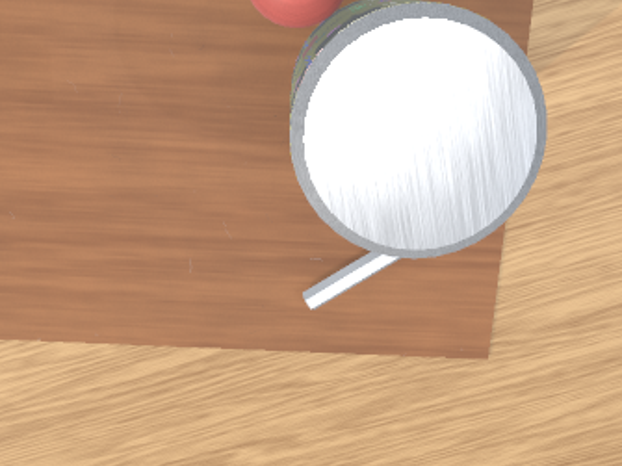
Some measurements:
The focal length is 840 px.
(1) Which one is closer to the lens, point <346, 372> or the can at <414, 125>, in this image?
Solution: the can at <414, 125>
(2) Which is the far one, point <465, 49> or point <279, 195>?
Solution: point <279, 195>
(3) How far back from the lens is point <207, 143>?
Solution: 34.7 cm
(4) What's the range from the camera to point <112, 314>?
Solution: 36.8 cm
